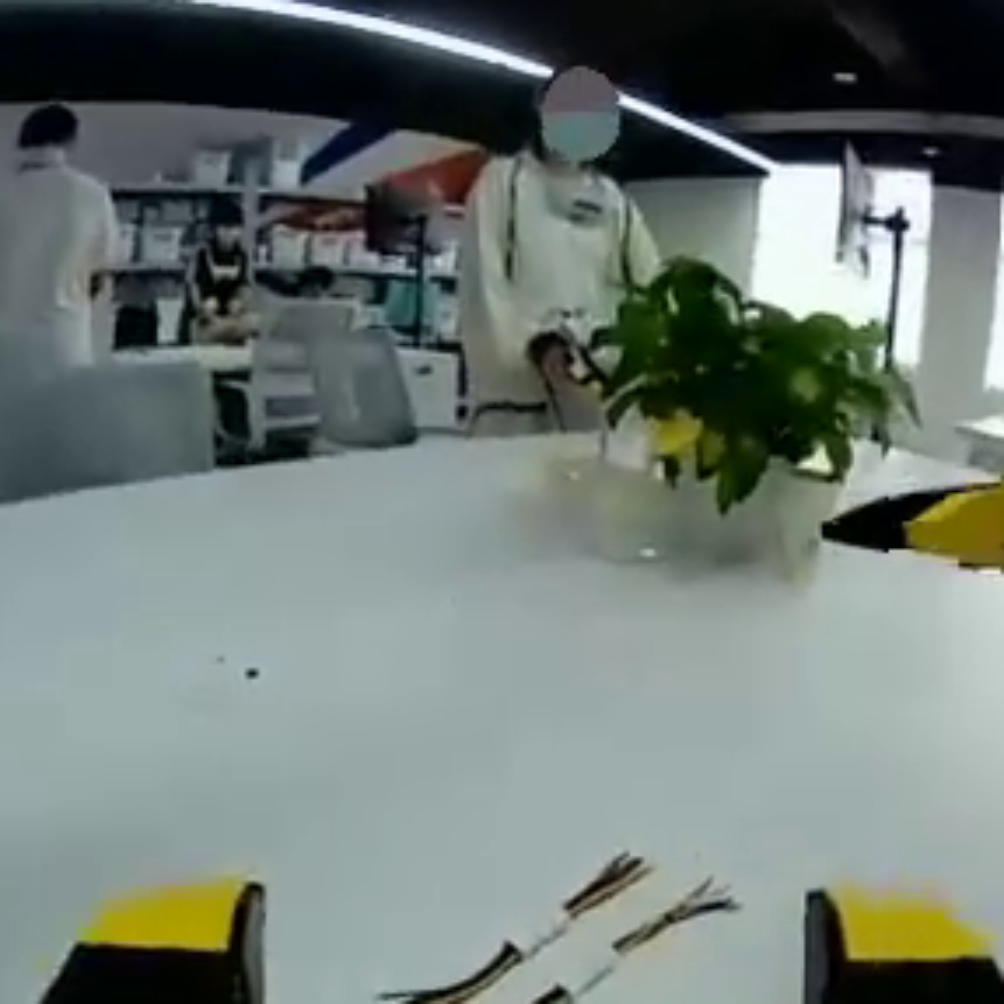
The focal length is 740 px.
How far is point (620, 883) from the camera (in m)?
0.34
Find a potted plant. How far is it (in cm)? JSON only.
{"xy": [750, 397], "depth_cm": 74.3}
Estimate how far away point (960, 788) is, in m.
0.42
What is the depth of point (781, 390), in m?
0.73
